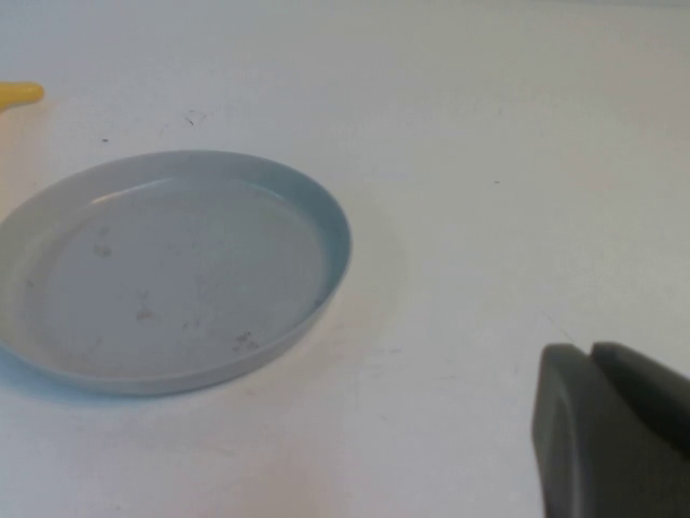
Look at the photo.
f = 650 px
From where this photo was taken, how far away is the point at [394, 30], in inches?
25.1
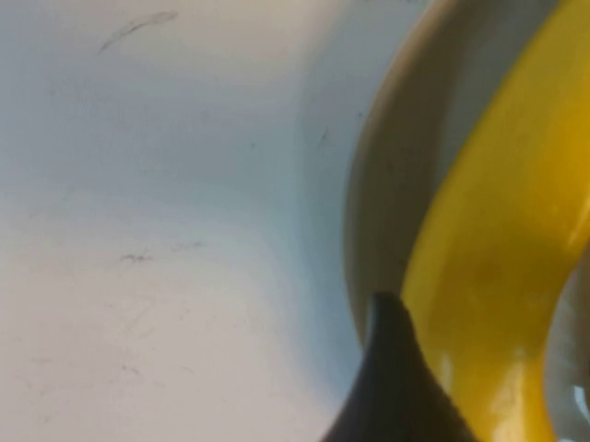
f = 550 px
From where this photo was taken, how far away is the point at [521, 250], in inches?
5.6
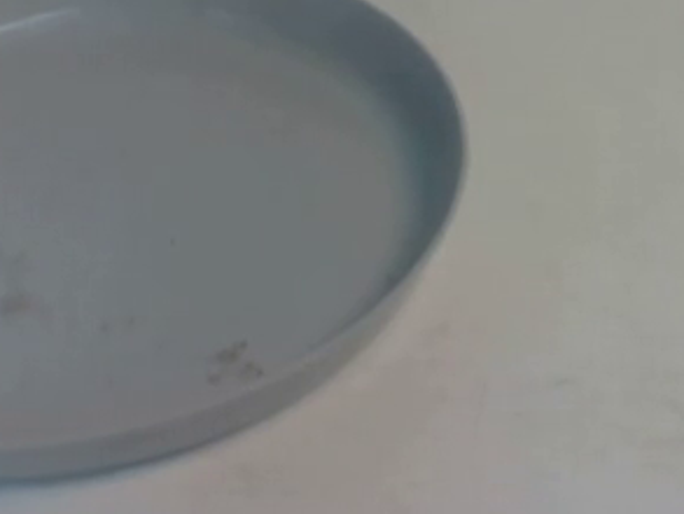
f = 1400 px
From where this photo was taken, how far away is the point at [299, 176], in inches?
14.3
